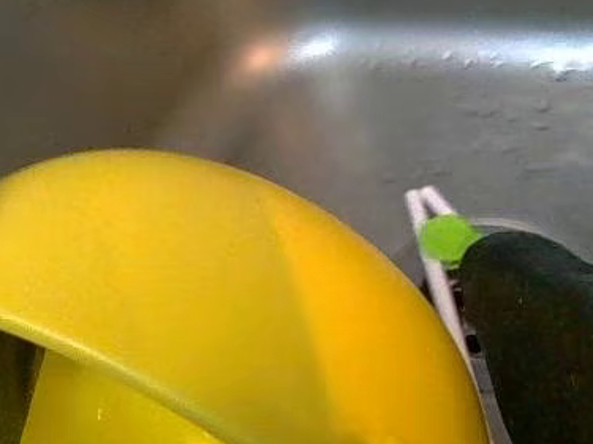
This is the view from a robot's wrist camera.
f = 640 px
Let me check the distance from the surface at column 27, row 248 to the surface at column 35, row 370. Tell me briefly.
Approximately 0.028 meters.
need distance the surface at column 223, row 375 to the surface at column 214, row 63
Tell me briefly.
~0.327 meters
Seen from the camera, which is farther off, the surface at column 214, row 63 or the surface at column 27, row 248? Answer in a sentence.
My answer is the surface at column 214, row 63.
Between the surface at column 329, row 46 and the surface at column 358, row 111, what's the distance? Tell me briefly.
About 0.044 meters, straight-line.
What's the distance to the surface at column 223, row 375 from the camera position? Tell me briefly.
0.062 meters or so.
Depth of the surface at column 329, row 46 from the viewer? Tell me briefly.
Roughly 0.371 meters from the viewpoint.
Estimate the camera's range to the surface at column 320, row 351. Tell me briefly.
0.070 meters or so.
